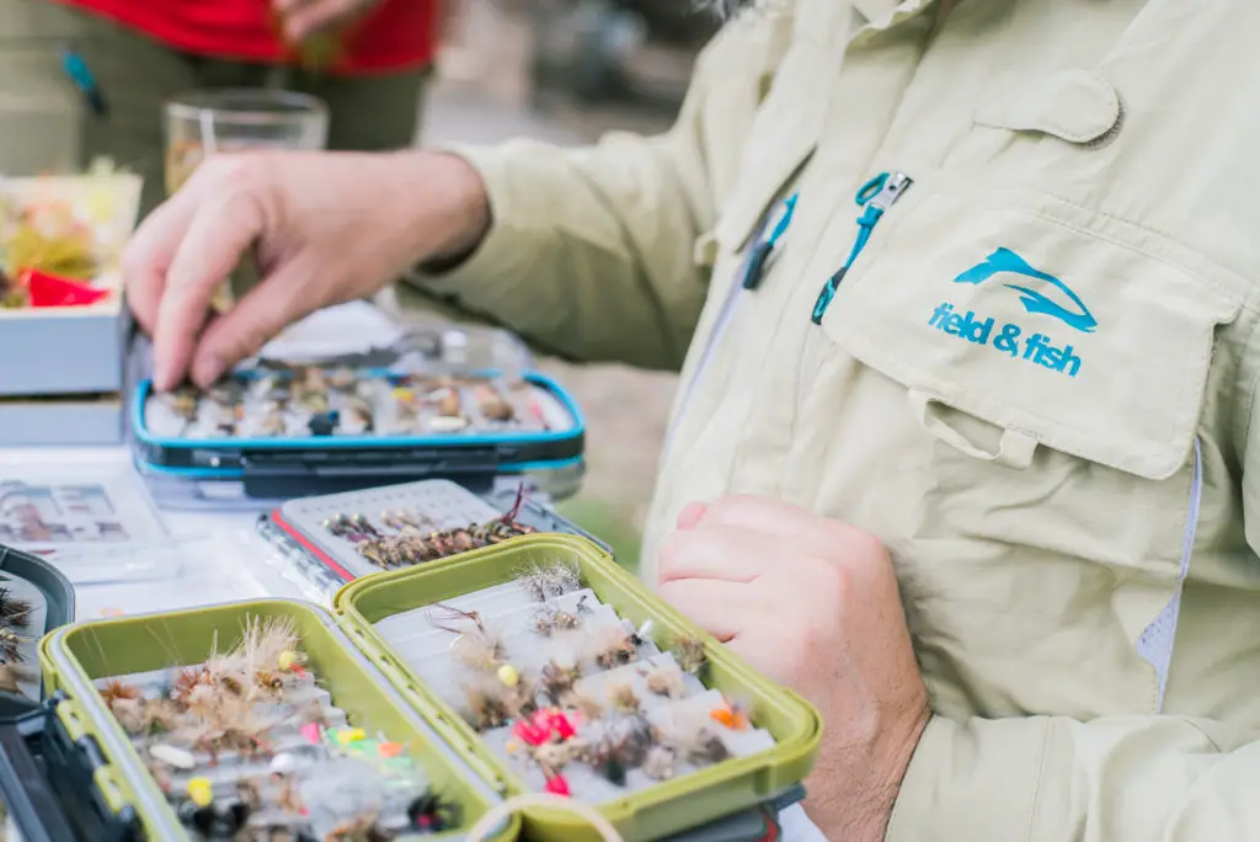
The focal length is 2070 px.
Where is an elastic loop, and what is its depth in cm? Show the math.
Position in the image: (1004, 452)
Endpoints: (909, 404), (1031, 461)
Apparent size = √((1031 - 909)² + (461 - 404)²) = 135 px
True size ≈ 4.6 cm
Depth = focal length · true size / apparent size = 2070 · 4.6 / 135 = 70.5 cm
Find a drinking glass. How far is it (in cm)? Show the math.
Position in the image: (238, 134)
Endpoints: (214, 308), (260, 89)
Apparent size = √((260 - 214)² + (308 - 89)²) = 224 px
True size ≈ 12.0 cm
Depth = focal length · true size / apparent size = 2070 · 12.0 / 224 = 110.9 cm
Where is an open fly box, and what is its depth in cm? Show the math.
Position in the image: (358, 430)
Endpoints: (135, 433), (581, 426)
Apparent size = √((581 - 135)² + (433 - 426)²) = 446 px
True size ≈ 17.9 cm
Depth = focal length · true size / apparent size = 2070 · 17.9 / 446 = 83.1 cm
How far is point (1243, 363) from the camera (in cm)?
69.4
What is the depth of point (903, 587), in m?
0.732
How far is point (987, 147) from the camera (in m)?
0.741
